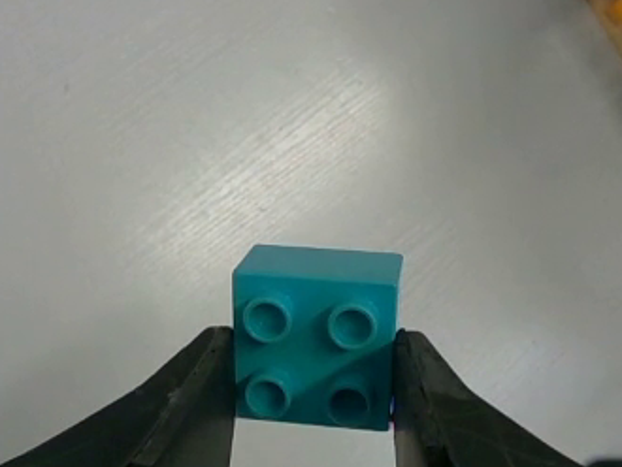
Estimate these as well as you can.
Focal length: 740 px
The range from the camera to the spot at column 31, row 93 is 42.4 centimeters.
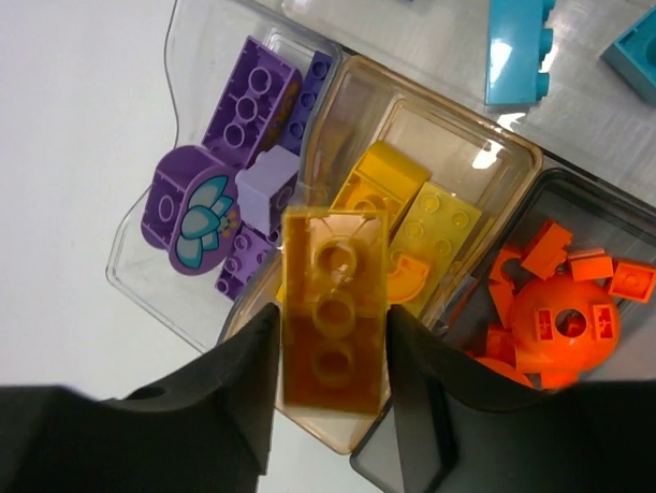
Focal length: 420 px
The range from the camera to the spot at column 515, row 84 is 16.2 centimeters.
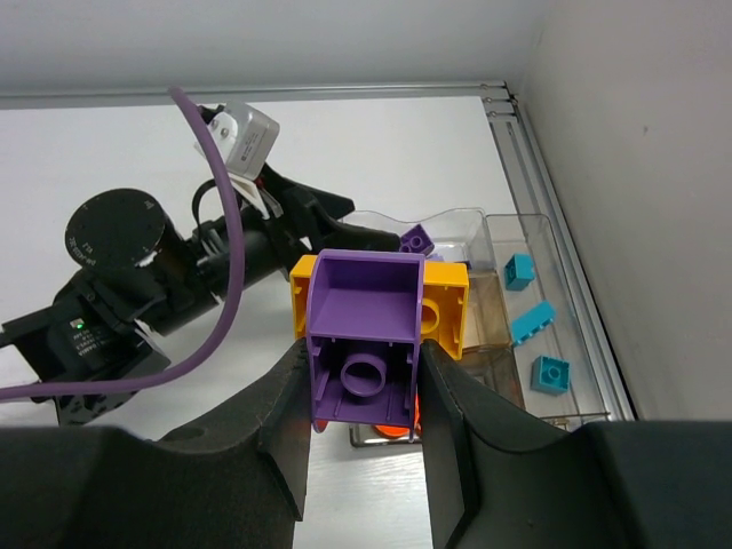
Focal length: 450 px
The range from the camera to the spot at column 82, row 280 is 27.3 centimeters.
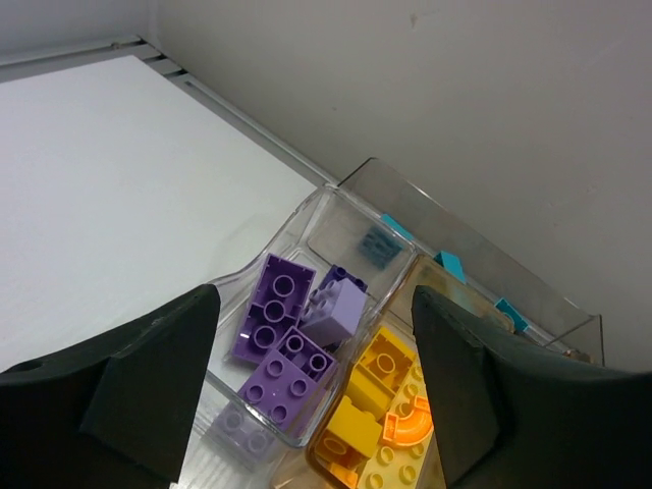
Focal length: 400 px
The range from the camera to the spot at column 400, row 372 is 25.3 centimeters.
